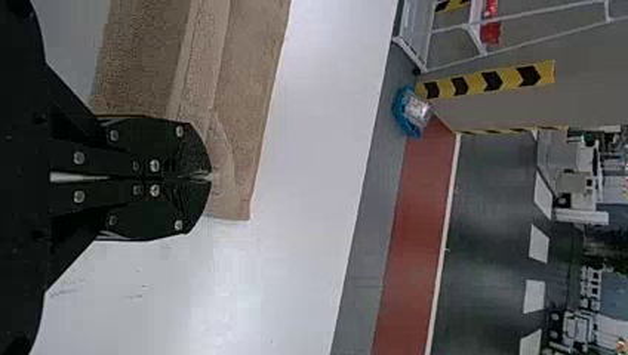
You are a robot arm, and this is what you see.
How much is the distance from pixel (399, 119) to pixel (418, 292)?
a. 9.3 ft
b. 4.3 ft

b

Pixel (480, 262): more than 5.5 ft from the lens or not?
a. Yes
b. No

a

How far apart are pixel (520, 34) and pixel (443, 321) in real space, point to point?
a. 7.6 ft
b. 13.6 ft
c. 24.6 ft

a

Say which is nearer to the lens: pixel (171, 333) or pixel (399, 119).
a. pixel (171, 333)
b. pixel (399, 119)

a

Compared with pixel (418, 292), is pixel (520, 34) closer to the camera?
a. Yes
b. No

a

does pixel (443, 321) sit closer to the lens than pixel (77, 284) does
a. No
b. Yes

a

